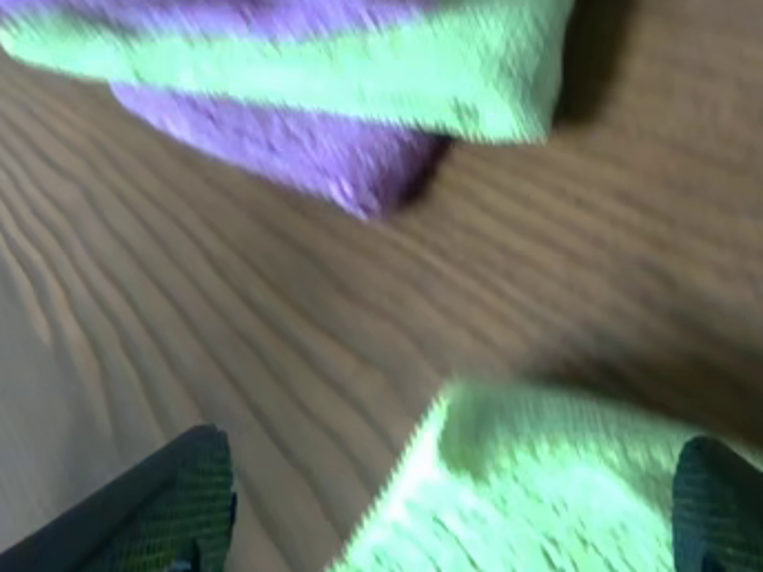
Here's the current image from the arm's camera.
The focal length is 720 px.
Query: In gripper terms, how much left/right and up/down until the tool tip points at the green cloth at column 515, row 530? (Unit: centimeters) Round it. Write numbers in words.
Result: One centimetre right, four centimetres down
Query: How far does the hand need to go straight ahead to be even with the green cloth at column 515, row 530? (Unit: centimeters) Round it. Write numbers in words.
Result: Three centimetres
